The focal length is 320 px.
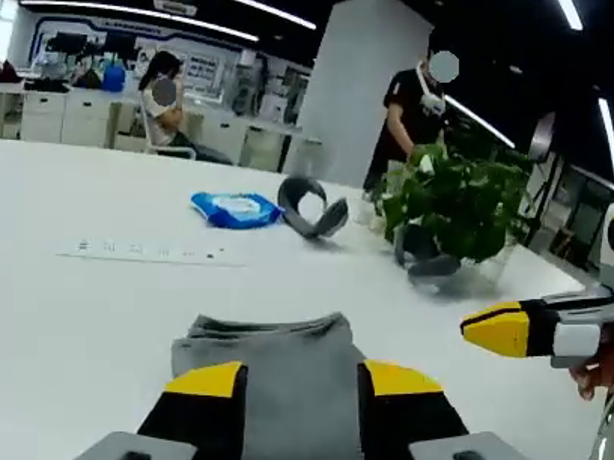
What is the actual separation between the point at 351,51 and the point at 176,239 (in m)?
3.403

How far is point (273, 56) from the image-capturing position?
562.9 cm

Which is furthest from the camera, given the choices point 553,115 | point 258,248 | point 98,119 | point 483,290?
point 98,119

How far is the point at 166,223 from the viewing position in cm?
53.7

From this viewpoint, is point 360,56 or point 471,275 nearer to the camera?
point 471,275

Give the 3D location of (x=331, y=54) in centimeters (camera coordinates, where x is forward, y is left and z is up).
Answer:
(348.2, -29.6, 214.1)

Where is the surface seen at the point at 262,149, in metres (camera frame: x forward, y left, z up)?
(4.170, 0.600, 1.077)

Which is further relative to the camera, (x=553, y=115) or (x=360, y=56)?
(x=360, y=56)

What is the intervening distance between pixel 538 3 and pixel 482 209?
2.850m

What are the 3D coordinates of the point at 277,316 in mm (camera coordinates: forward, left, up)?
(402, 38, -112)

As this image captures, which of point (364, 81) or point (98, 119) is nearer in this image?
point (98, 119)

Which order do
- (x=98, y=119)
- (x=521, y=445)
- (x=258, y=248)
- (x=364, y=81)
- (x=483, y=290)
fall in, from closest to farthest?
(x=521, y=445) < (x=258, y=248) < (x=483, y=290) < (x=98, y=119) < (x=364, y=81)

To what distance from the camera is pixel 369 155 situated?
2.968 meters

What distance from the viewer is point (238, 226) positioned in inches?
23.90

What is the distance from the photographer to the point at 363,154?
2992 millimetres

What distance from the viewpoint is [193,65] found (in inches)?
212.91

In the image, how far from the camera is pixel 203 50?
539.4 centimetres

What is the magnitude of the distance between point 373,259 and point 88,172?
698mm

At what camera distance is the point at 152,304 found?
33.8cm

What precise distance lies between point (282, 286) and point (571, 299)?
383 millimetres

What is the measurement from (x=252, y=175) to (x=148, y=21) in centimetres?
591.7

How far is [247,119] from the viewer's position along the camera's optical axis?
273.1cm

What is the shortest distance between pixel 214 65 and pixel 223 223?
20.490 ft
